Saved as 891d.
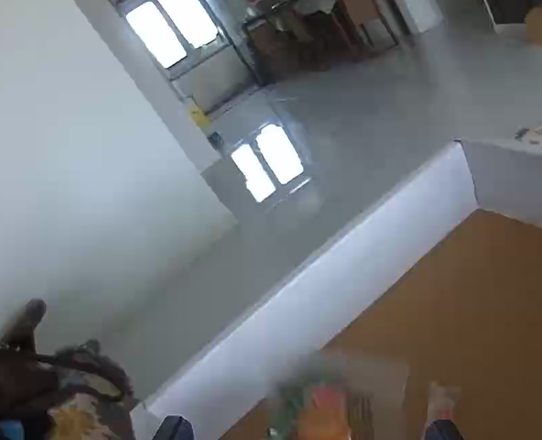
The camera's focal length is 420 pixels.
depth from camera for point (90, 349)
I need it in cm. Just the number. 101.3
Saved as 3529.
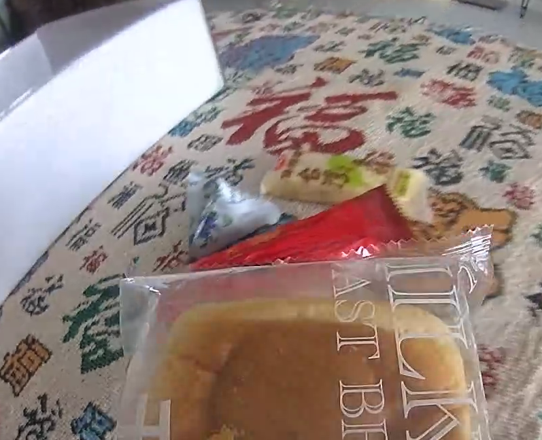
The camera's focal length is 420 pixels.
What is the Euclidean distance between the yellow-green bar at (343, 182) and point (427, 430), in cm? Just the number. 17.8
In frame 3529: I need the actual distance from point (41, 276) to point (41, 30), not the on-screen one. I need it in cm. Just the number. 38.5
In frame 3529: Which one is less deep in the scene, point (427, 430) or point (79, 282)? point (427, 430)
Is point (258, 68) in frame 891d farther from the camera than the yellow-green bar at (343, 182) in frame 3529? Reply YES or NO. YES
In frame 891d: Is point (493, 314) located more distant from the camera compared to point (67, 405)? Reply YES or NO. NO
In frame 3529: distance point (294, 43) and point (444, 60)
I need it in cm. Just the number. 16.3
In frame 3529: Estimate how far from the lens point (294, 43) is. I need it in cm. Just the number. 44.3
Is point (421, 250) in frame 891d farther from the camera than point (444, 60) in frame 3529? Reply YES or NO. YES
